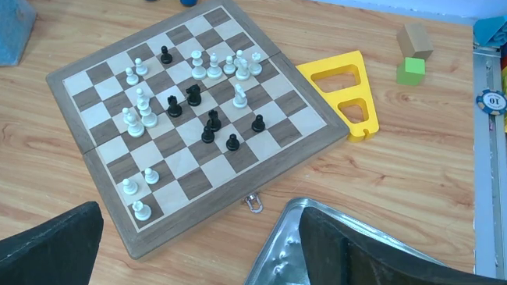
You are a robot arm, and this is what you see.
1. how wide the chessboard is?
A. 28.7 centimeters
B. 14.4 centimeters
A. 28.7 centimeters
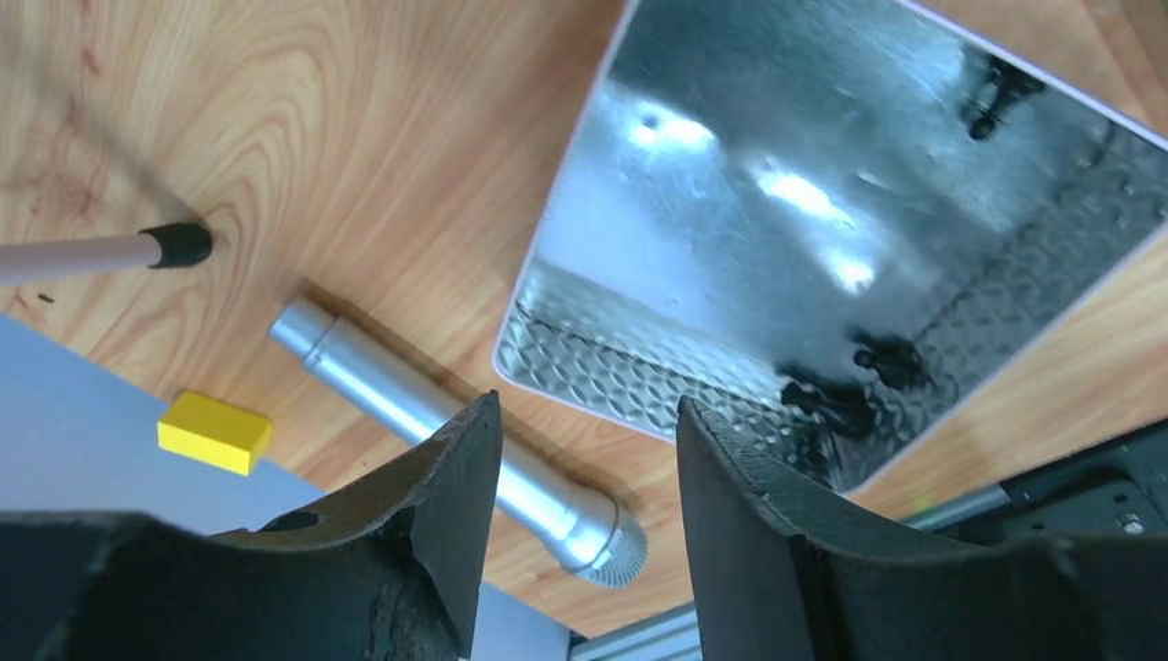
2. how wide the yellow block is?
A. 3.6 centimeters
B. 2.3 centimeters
A. 3.6 centimeters
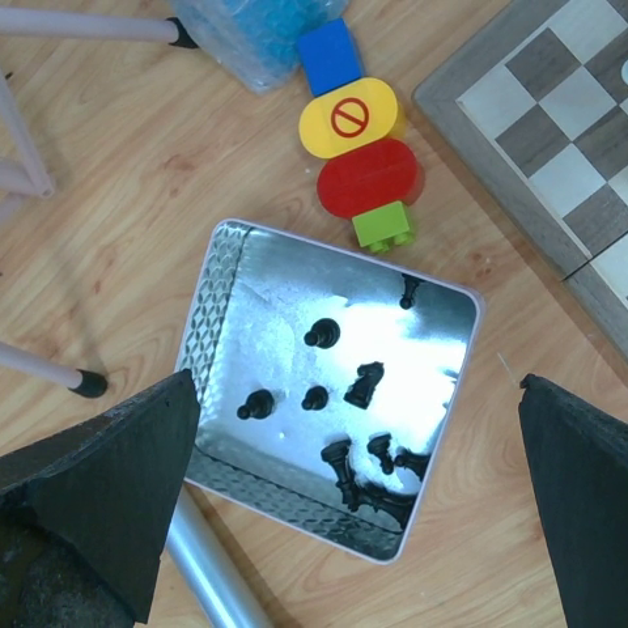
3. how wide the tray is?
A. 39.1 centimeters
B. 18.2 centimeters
B. 18.2 centimeters
